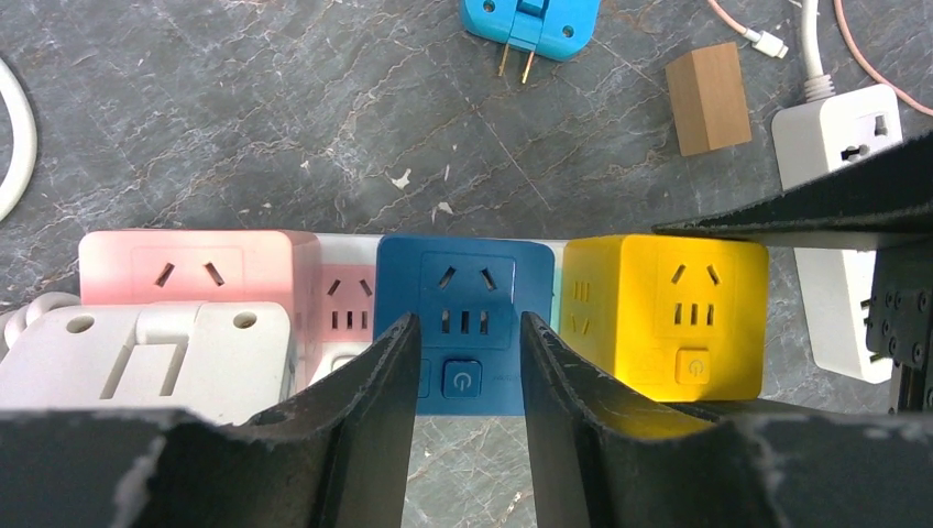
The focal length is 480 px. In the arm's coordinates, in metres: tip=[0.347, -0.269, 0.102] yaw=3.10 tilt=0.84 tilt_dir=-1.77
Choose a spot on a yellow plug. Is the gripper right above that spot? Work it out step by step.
Yellow plug: at (662, 294)
Where the gripper would land: (465, 321)
Offset right in the image ≈ 0.071 m
Offset up in the image ≈ 0.007 m
Image right, in the arm's axes = (cos(yaw), sin(yaw)) = (cos(3.10), sin(3.10)) = (-0.999, 0.042)
Image up, in the arm's axes = (-sin(yaw), cos(yaw)) = (-0.042, -0.999)
Move = offset right * image right + offset up * image up = 0.071 * (-0.999, 0.042) + 0.007 * (-0.042, -0.999) = (-0.071, -0.004) m
Goal = tip + move = (0.347, -0.269) + (-0.071, -0.004) = (0.276, -0.273) m
Length of the move = sqrt((-0.071)^2 + (-0.004)^2) = 0.071 m
Lined up (within 0.02 m)? 0.071 >= 0.02, so no
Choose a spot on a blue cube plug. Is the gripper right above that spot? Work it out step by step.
Blue cube plug: at (464, 281)
Where the gripper would land: (465, 321)
Offset right in the image ≈ -0.001 m
Offset up in the image ≈ 0.013 m
Image right, in the arm's axes = (cos(yaw), sin(yaw)) = (cos(3.10), sin(3.10)) = (-0.999, 0.042)
Image up, in the arm's axes = (-sin(yaw), cos(yaw)) = (-0.042, -0.999)
Move = offset right * image right + offset up * image up = -0.001 * (-0.999, 0.042) + 0.013 * (-0.042, -0.999) = (0.000, -0.013) m
Goal = tip + move = (0.347, -0.269) + (0.000, -0.013) = (0.347, -0.282) m
Length of the move = sqrt(0.000^2 + (-0.013)^2) = 0.013 m
Lined up (within 0.02 m)? 0.013 < 0.02, so yes
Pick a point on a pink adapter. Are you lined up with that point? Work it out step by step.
Pink adapter: at (144, 266)
Where the gripper would land: (465, 321)
Offset right in the image ≈ -0.095 m
Offset up in the image ≈ 0.019 m
Image right, in the arm's axes = (cos(yaw), sin(yaw)) = (cos(3.10), sin(3.10)) = (-0.999, 0.042)
Image up, in the arm's axes = (-sin(yaw), cos(yaw)) = (-0.042, -0.999)
Move = offset right * image right + offset up * image up = -0.095 * (-0.999, 0.042) + 0.019 * (-0.042, -0.999) = (0.094, -0.023) m
Goal = tip + move = (0.347, -0.269) + (0.094, -0.023) = (0.441, -0.292) m
Length of the move = sqrt(0.094^2 + (-0.023)^2) = 0.097 m
Lined up (within 0.02 m)? 0.097 >= 0.02, so no
